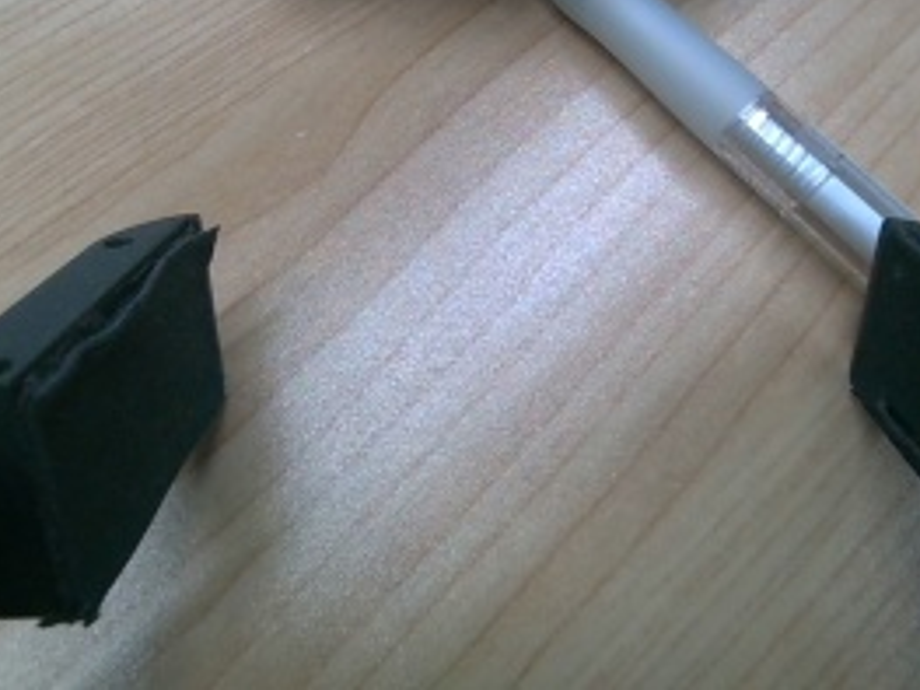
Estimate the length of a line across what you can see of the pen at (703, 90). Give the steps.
Real size ≈ 1.2 cm
Endpoints: (678, 120), (733, 56)
Size in the image = √((733 - 678)² + (120 - 56)²) = 84 px
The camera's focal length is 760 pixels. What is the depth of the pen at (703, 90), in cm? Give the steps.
Distance = focal length · real size / size in the image = 760 · 1.2 / 84 = 10.9 cm
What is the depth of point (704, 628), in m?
0.088
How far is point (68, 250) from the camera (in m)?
0.107
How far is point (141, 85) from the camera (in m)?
0.119
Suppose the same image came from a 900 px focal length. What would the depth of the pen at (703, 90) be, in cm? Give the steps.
Distance = focal length · real size / size in the image = 900 · 1.2 / 84 = 12.9 cm
